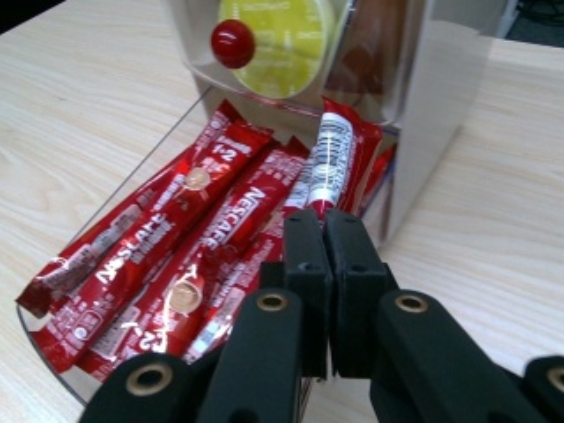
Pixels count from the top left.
How far is the yellow round disc near column 282, row 41 located from the red ball-shaped knob near column 231, row 43? Round it. 3 cm
How far is point column 46, row 120 located from point column 474, row 235? Round it. 39 cm
How far is point column 259, row 138 located from point column 205, row 272? Round it. 8 cm
How far is point column 363, row 80 located from point column 64, row 369? Round it. 17 cm
Which one is closer up, point column 259, row 138 or the yellow round disc near column 282, row 41? The yellow round disc near column 282, row 41
Please tell me the depth of point column 64, row 369 as seen from the camera. Round it. 15 cm
